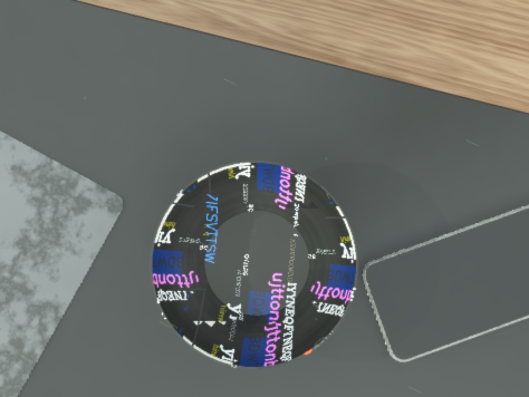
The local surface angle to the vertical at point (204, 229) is 43 deg.
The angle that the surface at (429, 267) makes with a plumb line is 90 deg.
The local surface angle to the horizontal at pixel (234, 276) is 0 deg.
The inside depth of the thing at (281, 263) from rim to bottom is 0.041 m.
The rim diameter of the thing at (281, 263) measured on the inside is 0.136 m.
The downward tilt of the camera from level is 84 deg.
